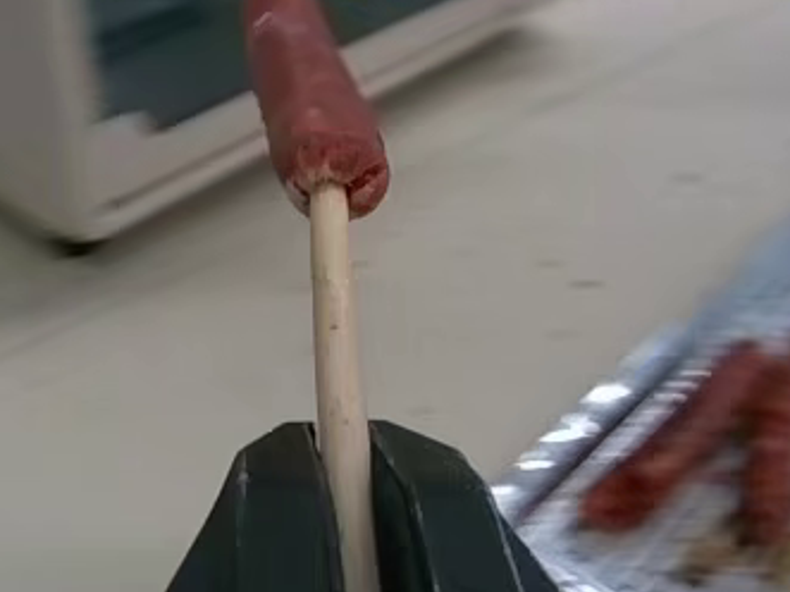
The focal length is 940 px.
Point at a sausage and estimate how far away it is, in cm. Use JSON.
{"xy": [316, 118], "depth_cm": 12.6}
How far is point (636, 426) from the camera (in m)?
0.281
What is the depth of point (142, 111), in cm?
30.3
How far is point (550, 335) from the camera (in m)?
0.317
